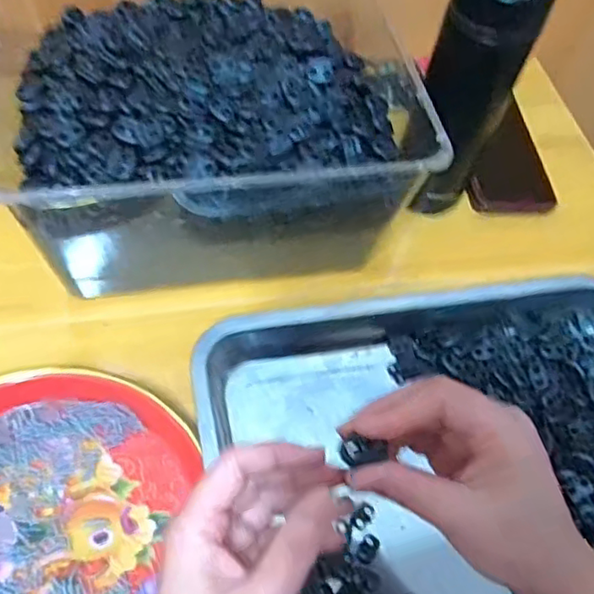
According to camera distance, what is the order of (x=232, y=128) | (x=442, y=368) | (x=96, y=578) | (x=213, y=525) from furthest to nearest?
(x=442, y=368), (x=232, y=128), (x=96, y=578), (x=213, y=525)

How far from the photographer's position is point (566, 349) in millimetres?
526

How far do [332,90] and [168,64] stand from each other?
4.94 inches

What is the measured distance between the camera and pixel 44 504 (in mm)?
410

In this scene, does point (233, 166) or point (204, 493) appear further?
point (233, 166)

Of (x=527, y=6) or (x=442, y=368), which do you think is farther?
(x=442, y=368)

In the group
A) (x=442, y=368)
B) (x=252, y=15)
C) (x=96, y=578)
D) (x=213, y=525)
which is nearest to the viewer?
(x=213, y=525)

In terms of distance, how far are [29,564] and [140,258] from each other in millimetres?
226

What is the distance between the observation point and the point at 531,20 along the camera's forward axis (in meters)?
0.446

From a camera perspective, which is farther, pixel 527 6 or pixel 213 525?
pixel 527 6

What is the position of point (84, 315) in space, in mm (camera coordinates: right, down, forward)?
(-173, 15, 502)

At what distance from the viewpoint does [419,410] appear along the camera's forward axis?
10.91 inches

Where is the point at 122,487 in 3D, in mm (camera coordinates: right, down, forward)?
(-119, 131, 421)

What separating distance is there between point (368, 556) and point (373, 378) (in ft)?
0.441

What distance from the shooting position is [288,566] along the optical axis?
0.254 metres

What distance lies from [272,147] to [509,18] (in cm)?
19.2

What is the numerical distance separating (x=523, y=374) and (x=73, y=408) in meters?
0.347

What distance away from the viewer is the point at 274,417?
18.18 inches

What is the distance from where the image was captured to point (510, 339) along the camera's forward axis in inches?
20.60

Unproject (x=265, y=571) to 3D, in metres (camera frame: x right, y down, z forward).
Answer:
(-0.013, 0.112, 0.251)

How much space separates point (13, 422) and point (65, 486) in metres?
0.061

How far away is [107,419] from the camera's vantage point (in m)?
0.443

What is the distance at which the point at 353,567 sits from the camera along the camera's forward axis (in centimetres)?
41.6
